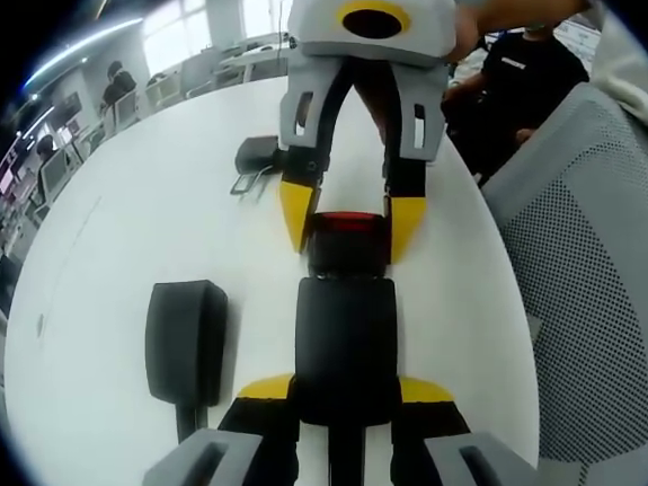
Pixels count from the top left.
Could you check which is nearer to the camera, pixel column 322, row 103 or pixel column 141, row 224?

Pixel column 322, row 103.

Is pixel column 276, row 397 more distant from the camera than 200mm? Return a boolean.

False

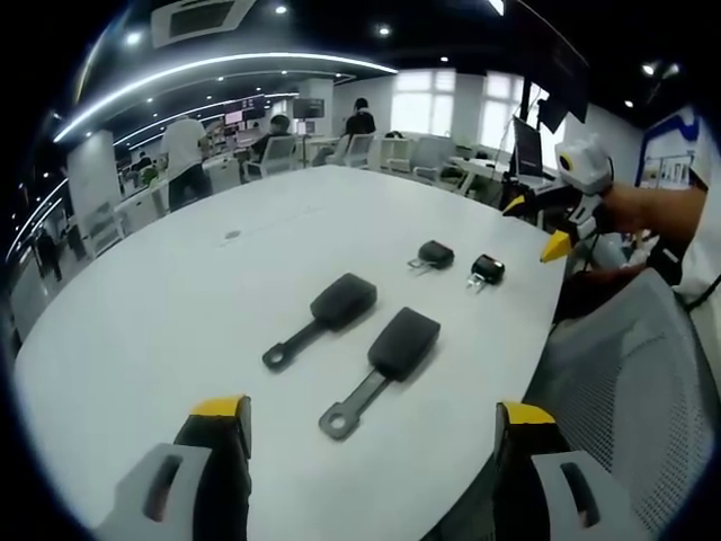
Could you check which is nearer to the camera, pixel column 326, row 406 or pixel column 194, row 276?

Pixel column 326, row 406.

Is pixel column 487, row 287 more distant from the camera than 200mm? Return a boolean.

True

